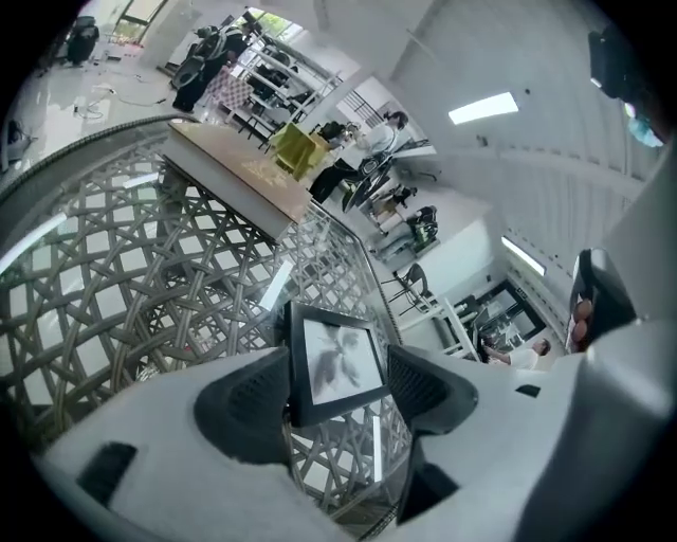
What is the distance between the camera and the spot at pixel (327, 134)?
328.5 cm

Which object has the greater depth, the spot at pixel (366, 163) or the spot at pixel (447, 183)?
the spot at pixel (447, 183)

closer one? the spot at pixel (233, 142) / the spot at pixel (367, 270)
the spot at pixel (233, 142)

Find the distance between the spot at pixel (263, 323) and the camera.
14.8 cm

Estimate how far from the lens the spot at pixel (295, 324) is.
16.1 cm

